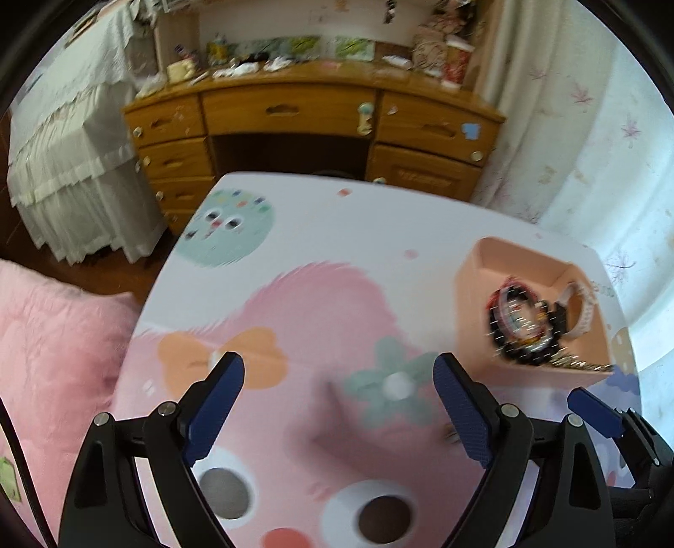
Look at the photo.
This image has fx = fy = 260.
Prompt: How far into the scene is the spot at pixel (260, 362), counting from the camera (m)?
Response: It's roughly 0.179 m from the lens.

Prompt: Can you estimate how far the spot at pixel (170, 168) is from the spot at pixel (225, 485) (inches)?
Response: Somewhere around 37.4 in.

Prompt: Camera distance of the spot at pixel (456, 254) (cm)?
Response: Somewhere near 25.7 cm.

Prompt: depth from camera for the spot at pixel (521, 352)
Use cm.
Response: The spot at pixel (521, 352) sits about 17.5 cm away.

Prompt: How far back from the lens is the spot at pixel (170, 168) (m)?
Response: Somewhere near 0.728 m.

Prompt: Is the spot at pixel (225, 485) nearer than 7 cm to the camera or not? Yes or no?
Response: no

